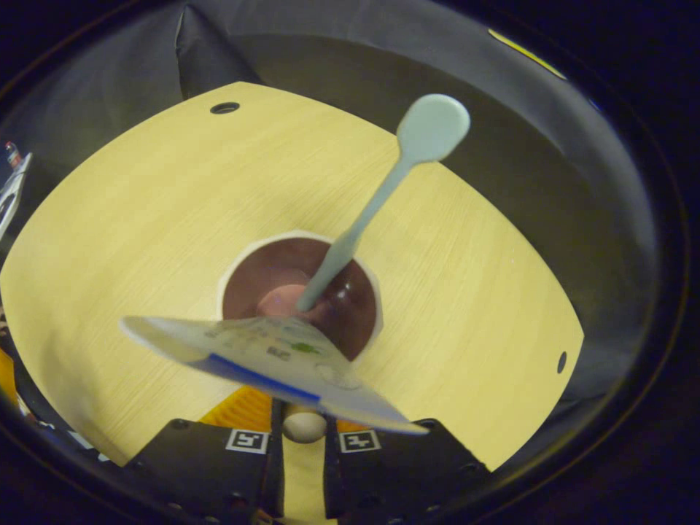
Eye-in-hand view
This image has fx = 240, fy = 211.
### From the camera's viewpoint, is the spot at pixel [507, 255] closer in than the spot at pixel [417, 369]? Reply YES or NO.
NO

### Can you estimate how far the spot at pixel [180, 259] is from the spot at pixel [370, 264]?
0.198 m

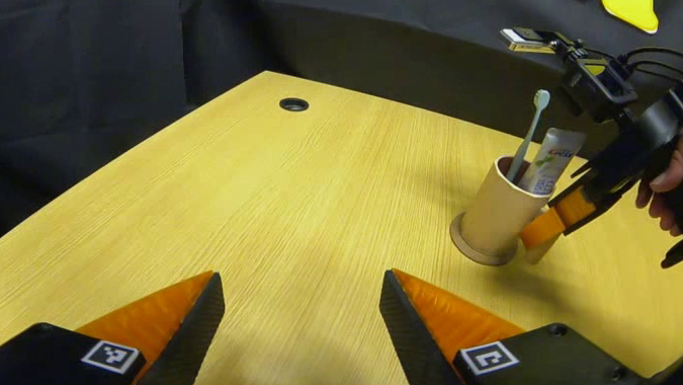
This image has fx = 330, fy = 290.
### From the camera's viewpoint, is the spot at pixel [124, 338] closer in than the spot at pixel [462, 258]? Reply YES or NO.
YES

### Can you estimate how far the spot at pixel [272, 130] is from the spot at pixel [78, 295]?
0.363 m

